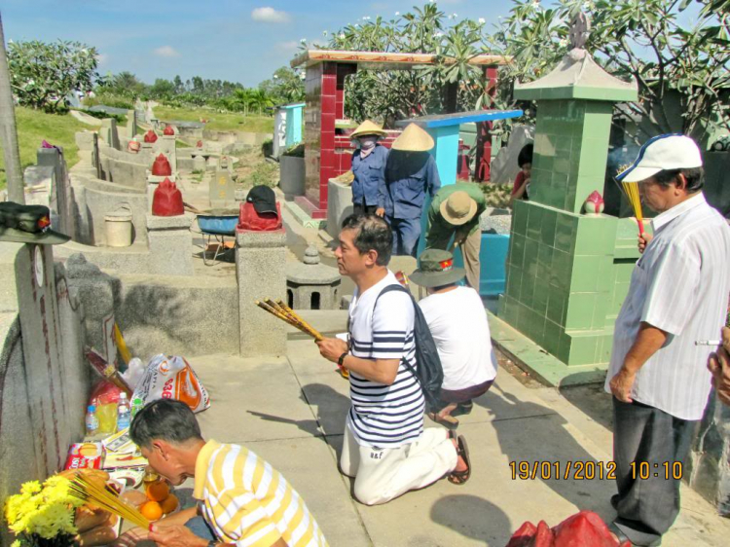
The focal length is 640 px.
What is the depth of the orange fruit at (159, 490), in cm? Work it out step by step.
Opposite edges: (145, 491), (170, 491)
Physical size ≈ 12.3 cm
Apparent size = 170 − 145 = 25 px
Depth = focal length × physical size / apparent size = 640 × 12.3 / 25 = 314.9 cm
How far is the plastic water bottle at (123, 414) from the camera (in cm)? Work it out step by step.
Opposite edges: (124, 391), (123, 430)
Physical size ≈ 25.1 cm
Apparent size = √((124 − 123)² + (430 − 391)²) = 39 px
Depth = focal length × physical size / apparent size = 640 × 25.1 / 39 = 411.9 cm
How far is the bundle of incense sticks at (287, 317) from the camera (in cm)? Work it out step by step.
Opposite edges: (260, 300), (322, 338)
Physical size ≈ 40.5 cm
Apparent size = √((322 − 260)² + (338 − 300)²) = 73 px
Depth = focal length × physical size / apparent size = 640 × 40.5 / 73 = 355.1 cm
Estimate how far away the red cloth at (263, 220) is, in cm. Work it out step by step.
Opposite edges: (238, 217), (281, 217)
Physical size ≈ 35.0 cm
Apparent size = 281 − 238 = 43 px
Depth = focal length × physical size / apparent size = 640 × 35.0 / 43 = 520.9 cm
